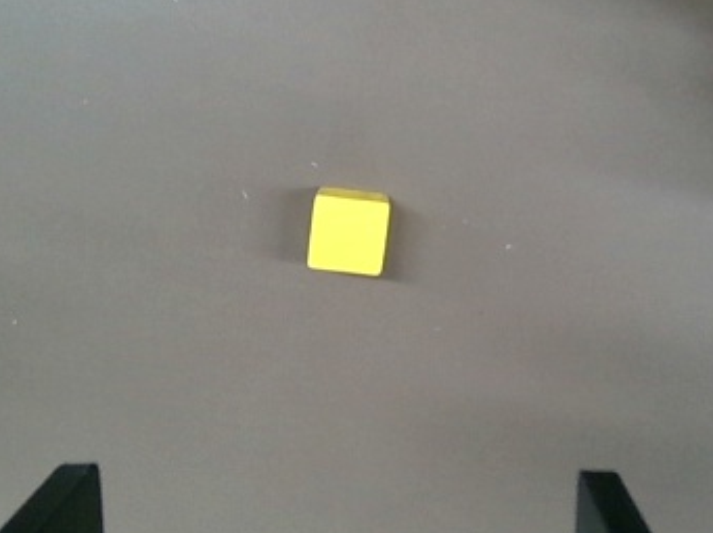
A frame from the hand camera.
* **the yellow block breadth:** 4.8 cm
